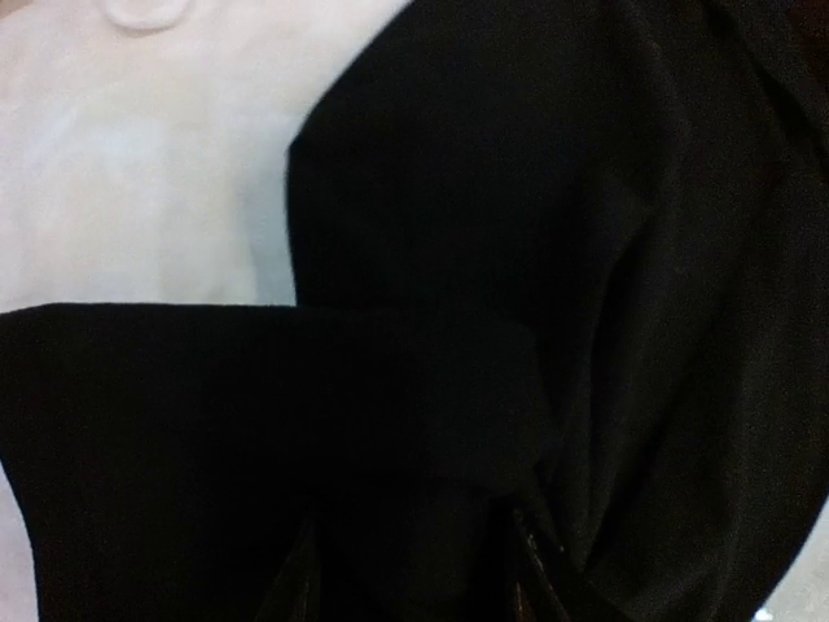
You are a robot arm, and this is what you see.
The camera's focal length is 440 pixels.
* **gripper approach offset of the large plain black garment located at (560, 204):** 5.7cm
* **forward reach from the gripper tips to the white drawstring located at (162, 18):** 6.9cm
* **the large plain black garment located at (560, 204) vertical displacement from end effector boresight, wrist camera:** up by 6.3cm
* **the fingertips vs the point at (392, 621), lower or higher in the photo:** higher
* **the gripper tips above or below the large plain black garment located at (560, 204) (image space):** below
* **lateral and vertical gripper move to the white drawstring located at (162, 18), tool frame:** left by 7.9cm, up by 12.5cm
